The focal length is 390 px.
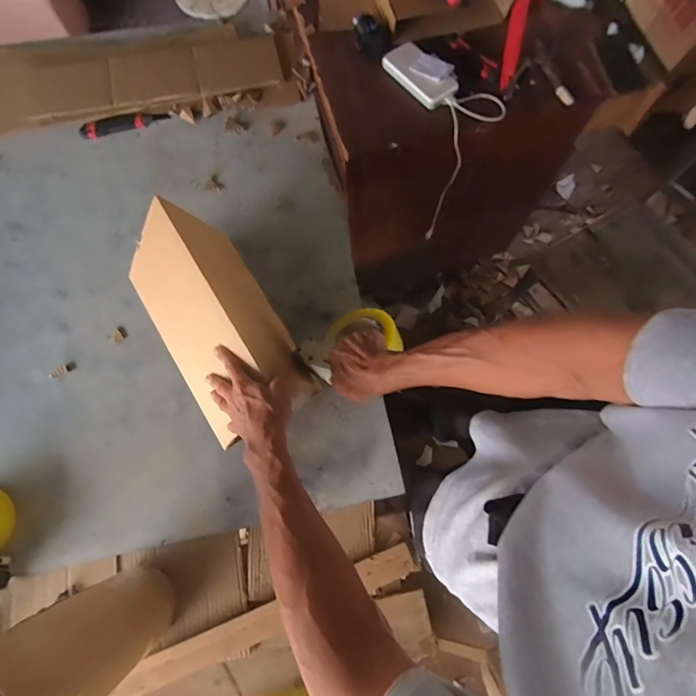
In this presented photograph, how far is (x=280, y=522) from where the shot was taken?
0.390 m

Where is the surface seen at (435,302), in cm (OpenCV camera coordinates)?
(35.5, -18.3, 158.9)

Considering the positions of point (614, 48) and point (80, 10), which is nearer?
point (614, 48)

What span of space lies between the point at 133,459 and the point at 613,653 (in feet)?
2.292

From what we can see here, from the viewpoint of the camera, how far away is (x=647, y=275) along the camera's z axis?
3.732ft

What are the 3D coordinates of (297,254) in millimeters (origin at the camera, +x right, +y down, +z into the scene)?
(-105, -196, 820)

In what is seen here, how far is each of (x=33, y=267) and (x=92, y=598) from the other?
2.085 ft

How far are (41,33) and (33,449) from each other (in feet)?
6.748

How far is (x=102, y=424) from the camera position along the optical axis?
2.288 ft

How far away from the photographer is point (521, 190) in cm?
140.1

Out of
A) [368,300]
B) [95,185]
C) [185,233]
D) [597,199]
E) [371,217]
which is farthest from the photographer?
[597,199]

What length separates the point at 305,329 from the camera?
30.22 inches

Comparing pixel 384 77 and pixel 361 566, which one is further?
pixel 384 77

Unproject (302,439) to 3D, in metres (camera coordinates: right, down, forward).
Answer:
(-0.080, 0.161, 0.690)

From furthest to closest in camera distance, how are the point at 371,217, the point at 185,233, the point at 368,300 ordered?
the point at 368,300, the point at 371,217, the point at 185,233

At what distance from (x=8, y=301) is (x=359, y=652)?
874mm

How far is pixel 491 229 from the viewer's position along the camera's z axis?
61.58 inches

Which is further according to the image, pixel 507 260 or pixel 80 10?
pixel 80 10

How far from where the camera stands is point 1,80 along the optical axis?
2.913 feet

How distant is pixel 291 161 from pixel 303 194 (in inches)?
3.70

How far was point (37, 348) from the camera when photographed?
0.740 meters

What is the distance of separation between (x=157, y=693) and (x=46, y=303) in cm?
69.8

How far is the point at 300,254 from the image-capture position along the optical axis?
82.0cm
